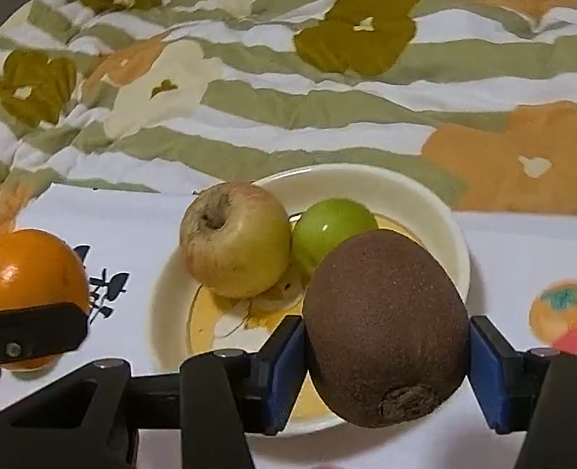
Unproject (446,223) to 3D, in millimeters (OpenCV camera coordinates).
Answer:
(94, -6, 317)

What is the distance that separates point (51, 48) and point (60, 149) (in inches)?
16.31

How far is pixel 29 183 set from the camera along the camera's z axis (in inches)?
39.04

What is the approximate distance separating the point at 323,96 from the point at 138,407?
2.646 ft

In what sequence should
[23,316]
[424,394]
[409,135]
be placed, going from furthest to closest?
[409,135], [23,316], [424,394]

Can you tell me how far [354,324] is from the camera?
12.8 centimetres

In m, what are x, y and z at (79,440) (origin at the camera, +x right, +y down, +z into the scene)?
(-0.030, 0.029, 0.069)

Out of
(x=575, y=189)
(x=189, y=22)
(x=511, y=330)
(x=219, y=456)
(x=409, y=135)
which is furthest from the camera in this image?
(x=189, y=22)

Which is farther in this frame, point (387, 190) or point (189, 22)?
point (189, 22)

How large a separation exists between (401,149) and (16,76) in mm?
1001

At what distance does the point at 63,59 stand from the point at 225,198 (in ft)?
3.63

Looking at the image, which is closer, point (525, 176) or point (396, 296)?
point (396, 296)

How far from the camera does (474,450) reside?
250mm

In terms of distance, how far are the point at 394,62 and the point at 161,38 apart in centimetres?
58.4

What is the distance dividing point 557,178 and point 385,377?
550 millimetres

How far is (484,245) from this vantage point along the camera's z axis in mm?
340

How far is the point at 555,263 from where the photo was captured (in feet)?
1.02

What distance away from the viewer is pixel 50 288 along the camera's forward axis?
0.20 meters

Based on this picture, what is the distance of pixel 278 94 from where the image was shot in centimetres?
89.9

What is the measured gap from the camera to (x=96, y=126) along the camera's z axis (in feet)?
3.39

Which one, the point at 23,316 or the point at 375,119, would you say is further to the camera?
the point at 375,119

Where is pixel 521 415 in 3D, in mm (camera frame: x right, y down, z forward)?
(44, 36, 96)

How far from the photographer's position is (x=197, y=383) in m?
0.09
